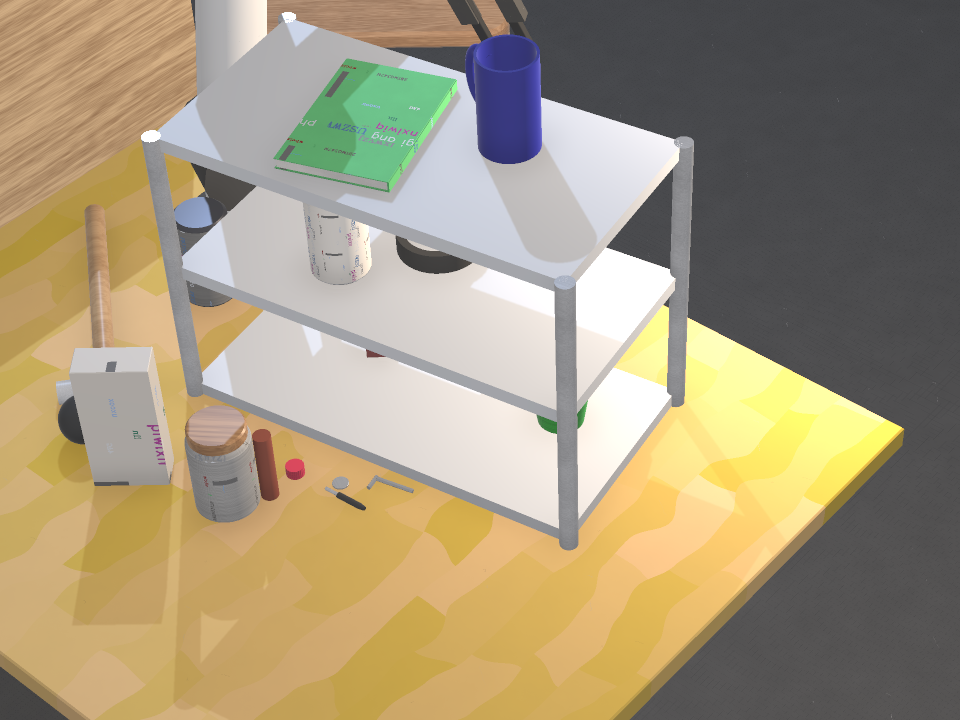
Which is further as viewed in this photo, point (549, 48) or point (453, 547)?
point (549, 48)

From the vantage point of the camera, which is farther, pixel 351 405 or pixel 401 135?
pixel 351 405

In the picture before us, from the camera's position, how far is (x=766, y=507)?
7.467ft

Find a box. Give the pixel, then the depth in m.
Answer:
(122,415), 2.263 m

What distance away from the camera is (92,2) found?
273.1cm

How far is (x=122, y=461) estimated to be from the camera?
90.97 inches

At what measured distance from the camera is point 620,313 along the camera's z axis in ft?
7.314

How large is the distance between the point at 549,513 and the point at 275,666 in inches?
13.22

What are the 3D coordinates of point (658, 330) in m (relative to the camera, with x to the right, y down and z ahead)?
(0.208, -0.034, 2.490)

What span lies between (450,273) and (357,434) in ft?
0.707

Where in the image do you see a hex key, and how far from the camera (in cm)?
(389,483), 231.9 cm

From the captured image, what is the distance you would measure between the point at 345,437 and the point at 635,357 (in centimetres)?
35.4

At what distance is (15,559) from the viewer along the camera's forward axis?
7.423ft

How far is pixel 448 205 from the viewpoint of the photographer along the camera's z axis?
209.6 centimetres

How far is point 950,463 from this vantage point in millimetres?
3226

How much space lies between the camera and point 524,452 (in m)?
2.328

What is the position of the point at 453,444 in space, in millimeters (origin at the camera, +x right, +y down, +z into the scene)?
(-29, 93, 2341)

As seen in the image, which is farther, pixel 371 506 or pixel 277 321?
pixel 277 321

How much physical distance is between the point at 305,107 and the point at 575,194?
319mm
